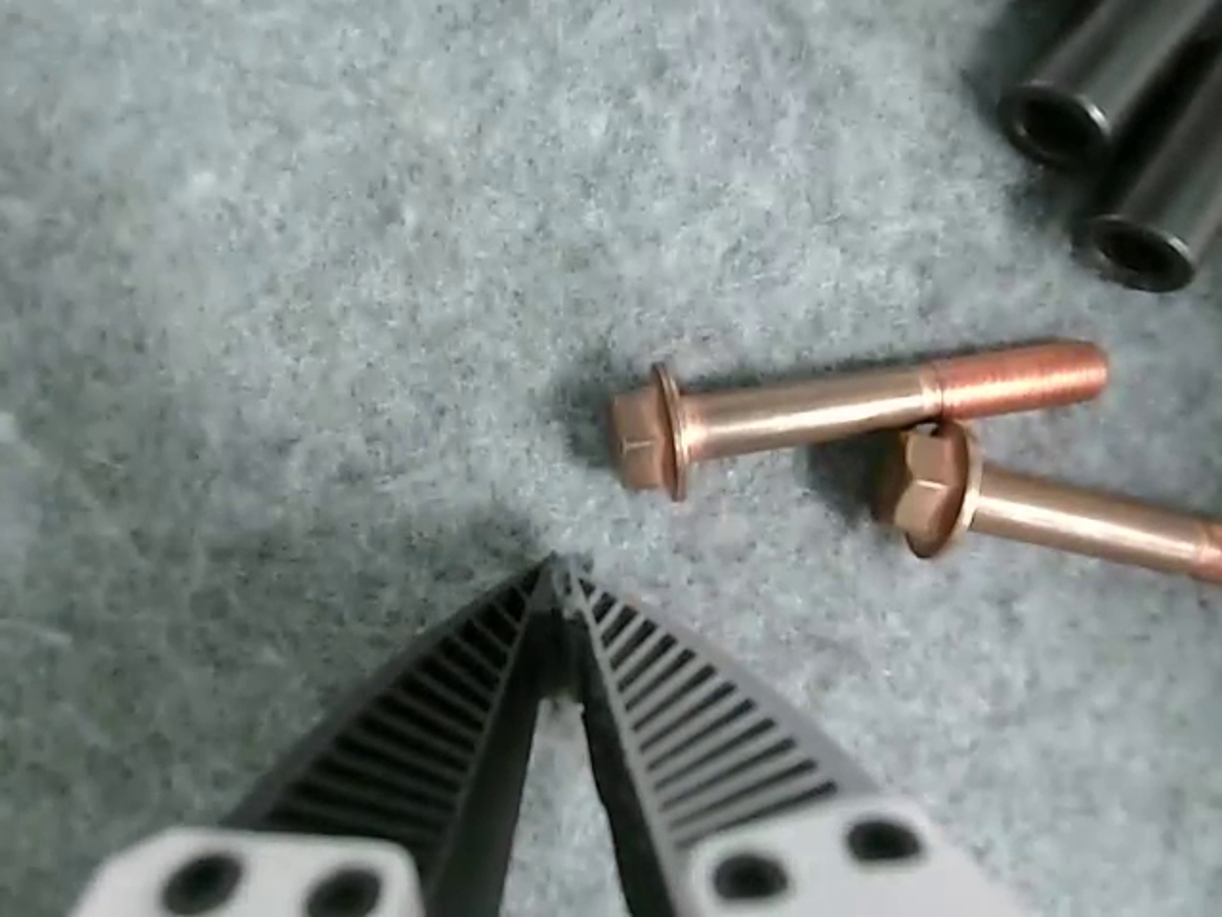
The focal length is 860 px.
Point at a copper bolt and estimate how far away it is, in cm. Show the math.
Pixel: (940, 491)
Opposite edges: (882, 485), (1160, 509)
Size in the image = √((1160 - 882)² + (509 - 485)²) = 279 px
True size ≈ 4.0 cm
Distance = focal length · true size / size in the image = 860 · 4.0 / 279 = 12.3 cm
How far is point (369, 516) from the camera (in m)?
0.138
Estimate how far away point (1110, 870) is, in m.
0.130
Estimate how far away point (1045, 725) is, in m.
0.131
